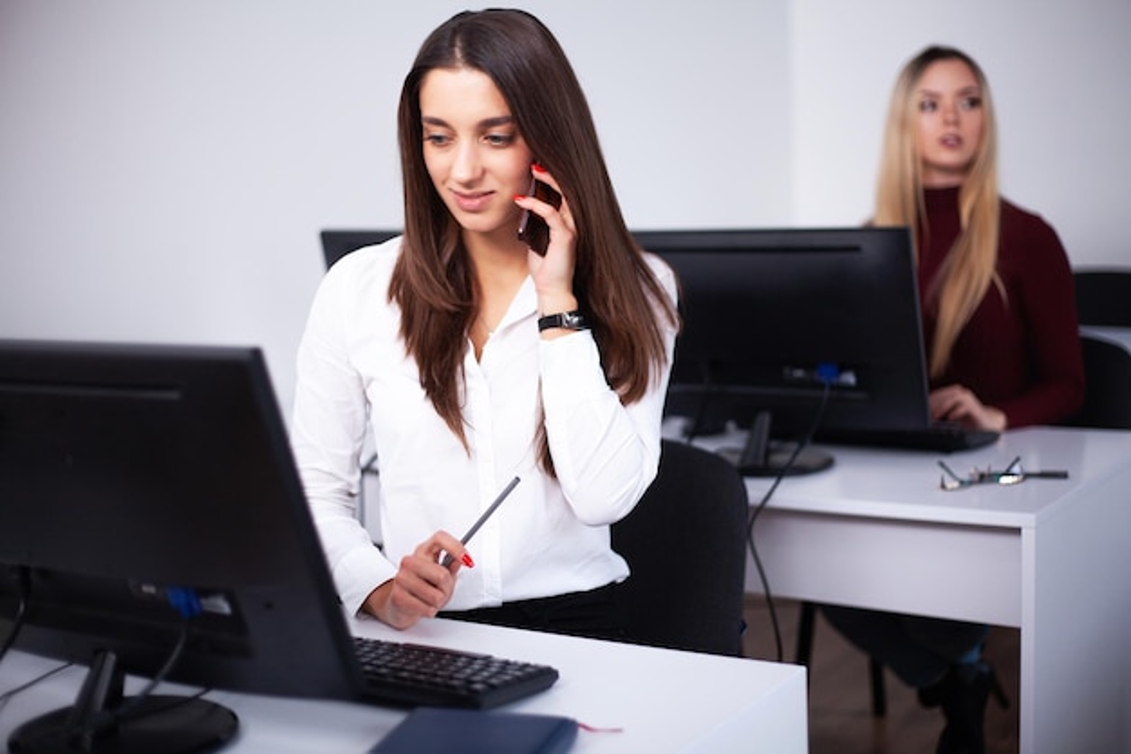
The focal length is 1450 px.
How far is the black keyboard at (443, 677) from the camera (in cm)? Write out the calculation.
Edges: (355, 657), (556, 681)
Real size: about 18.5 cm
Size in pixels = sqrt((556 - 355)^2 + (681 - 657)^2) = 202 px
Depth = focal length * real size / size in pixels = 1450 * 18.5 / 202 = 132.8 cm
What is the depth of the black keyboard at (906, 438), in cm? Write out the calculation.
Edges: (819, 430), (992, 444)
Real size: about 30.8 cm
Size in pixels = sqrt((992 - 819)^2 + (444 - 430)^2) = 174 px
Depth = focal length * real size / size in pixels = 1450 * 30.8 / 174 = 256.7 cm
